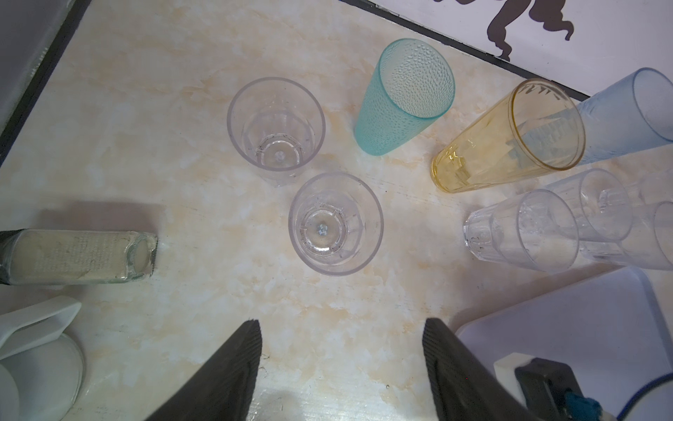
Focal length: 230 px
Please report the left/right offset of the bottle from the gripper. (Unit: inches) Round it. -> 9 left
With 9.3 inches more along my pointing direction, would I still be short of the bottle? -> No
